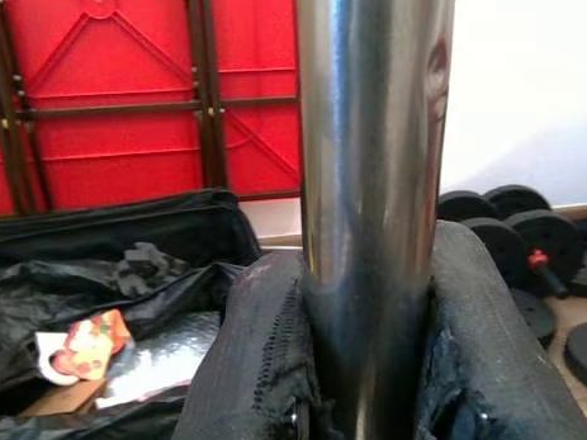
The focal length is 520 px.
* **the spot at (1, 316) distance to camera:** 769 mm
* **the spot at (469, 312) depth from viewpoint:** 68 mm
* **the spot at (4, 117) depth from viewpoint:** 991 mm
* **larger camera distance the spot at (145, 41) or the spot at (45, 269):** the spot at (145, 41)
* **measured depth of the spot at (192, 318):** 818 mm
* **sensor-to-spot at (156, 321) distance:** 783 mm
